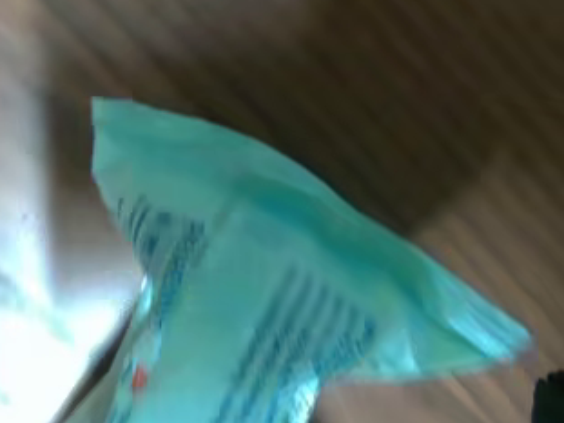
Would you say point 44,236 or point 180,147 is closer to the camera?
point 180,147

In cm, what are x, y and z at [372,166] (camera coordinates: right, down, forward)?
(2.1, -1.1, 13.6)

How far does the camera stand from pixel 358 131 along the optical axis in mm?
134

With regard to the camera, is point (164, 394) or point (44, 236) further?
point (44, 236)

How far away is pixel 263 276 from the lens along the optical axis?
0.098m

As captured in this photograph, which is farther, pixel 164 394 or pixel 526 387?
pixel 526 387

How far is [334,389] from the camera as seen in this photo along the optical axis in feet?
0.492

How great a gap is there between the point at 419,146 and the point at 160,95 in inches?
2.35

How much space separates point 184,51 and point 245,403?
0.074 meters

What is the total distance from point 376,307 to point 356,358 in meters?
0.010

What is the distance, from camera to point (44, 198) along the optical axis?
0.130 meters

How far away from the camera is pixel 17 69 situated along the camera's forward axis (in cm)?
12.3

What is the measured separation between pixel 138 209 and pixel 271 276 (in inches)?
1.01

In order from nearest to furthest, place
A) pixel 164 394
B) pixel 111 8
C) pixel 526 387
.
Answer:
pixel 164 394
pixel 111 8
pixel 526 387

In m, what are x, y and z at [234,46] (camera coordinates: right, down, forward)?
(-0.010, -0.036, 0.127)

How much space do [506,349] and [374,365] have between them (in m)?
0.026

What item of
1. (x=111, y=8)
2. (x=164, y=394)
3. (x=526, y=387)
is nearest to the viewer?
(x=164, y=394)

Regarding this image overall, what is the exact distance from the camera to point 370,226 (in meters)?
0.108

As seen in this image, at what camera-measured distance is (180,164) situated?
10.4 centimetres

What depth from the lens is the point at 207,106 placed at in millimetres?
129

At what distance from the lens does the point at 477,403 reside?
15.5 centimetres

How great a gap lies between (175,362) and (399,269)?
0.042 metres

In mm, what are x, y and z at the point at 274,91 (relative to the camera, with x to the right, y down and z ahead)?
(-2, -27, 130)
